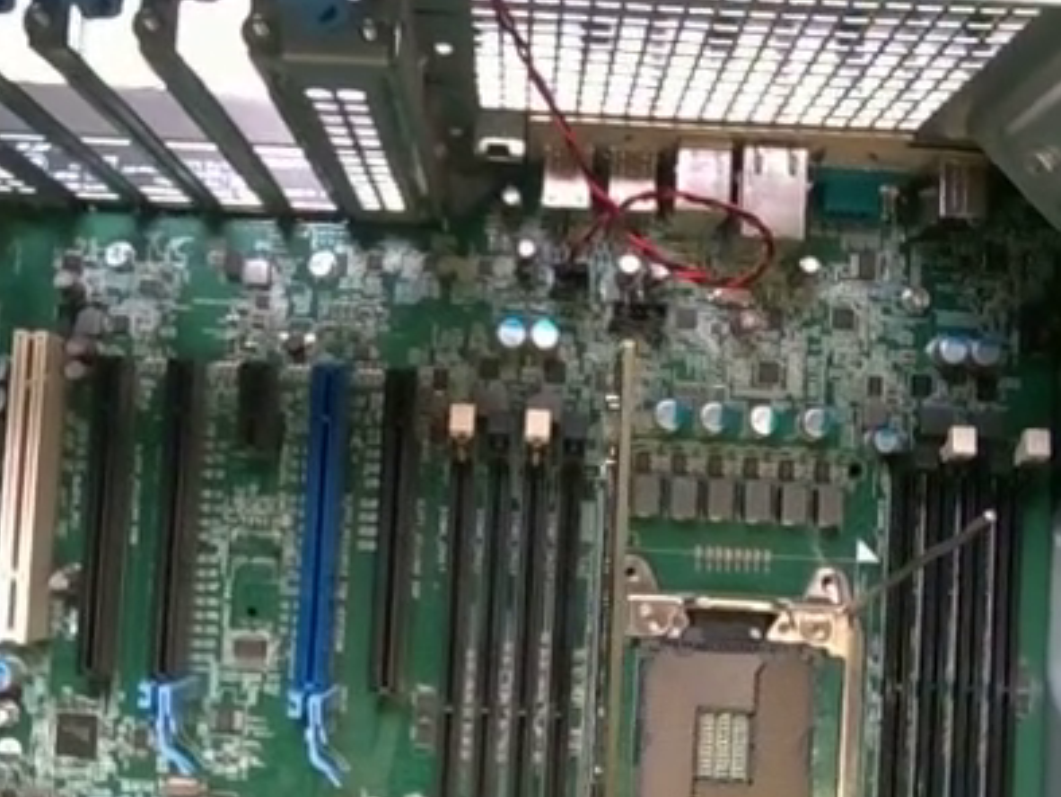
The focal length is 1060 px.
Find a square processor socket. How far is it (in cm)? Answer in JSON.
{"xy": [723, 720], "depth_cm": 30.0}
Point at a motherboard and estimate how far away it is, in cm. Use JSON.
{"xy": [383, 566], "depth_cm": 29.4}
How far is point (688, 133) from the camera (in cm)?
27.6
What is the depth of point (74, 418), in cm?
30.4
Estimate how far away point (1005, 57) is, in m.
0.223
